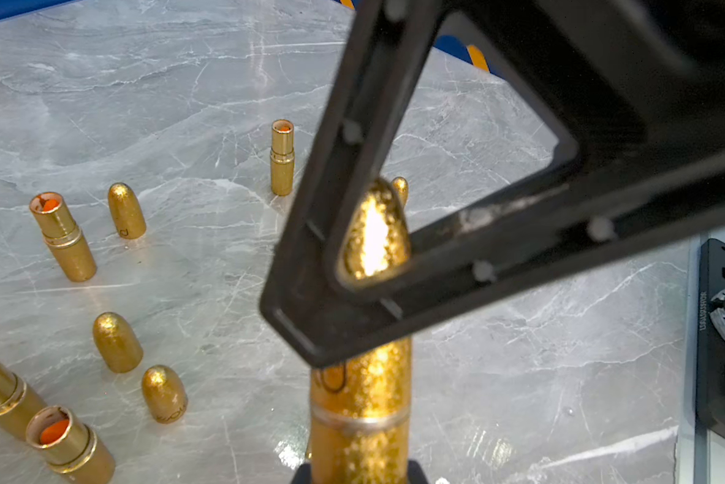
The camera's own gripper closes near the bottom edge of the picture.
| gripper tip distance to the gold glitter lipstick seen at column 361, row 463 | 1.0 inches |
